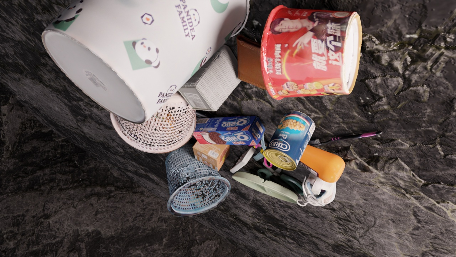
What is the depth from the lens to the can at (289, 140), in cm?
70.7
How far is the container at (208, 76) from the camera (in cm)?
68.5
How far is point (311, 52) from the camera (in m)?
0.41
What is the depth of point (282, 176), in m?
1.03
